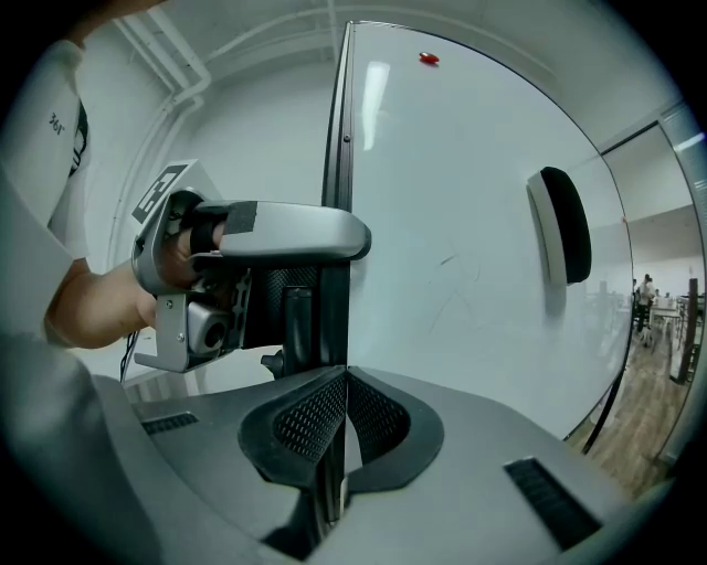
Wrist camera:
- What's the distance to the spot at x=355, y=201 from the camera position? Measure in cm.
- 11.6 cm.
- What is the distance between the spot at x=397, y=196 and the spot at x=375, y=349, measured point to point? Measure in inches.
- 4.3 in.
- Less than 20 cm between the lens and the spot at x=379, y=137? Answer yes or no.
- Yes.
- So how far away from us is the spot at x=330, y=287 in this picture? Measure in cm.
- 11.4 cm.
